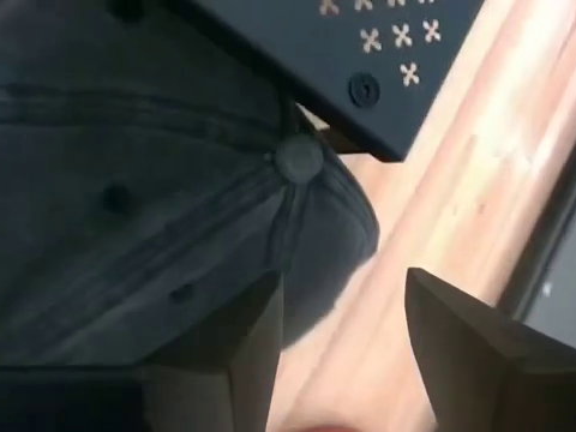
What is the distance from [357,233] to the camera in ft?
0.51

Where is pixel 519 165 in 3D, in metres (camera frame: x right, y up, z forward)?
(0.197, 0.044, 0.319)

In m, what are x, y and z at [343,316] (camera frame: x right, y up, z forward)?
(0.040, -0.072, 0.275)

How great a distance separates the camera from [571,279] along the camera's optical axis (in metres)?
1.61

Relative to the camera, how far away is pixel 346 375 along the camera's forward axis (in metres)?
0.28

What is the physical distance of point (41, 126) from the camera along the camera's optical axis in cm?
12.9

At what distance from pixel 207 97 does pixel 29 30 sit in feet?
0.18

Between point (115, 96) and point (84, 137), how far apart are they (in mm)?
18

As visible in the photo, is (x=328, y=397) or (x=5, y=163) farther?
(x=328, y=397)

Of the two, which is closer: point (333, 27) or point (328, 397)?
point (333, 27)

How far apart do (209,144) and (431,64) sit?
0.265 ft

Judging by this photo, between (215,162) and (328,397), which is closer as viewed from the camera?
(215,162)

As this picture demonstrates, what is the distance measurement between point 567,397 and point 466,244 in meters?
0.28

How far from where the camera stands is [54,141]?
13.3cm

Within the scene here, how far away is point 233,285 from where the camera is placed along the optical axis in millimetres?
158

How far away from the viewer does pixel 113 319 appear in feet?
0.47

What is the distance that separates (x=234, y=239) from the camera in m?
0.15

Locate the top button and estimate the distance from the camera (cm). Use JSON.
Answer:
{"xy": [295, 156], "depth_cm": 13.7}
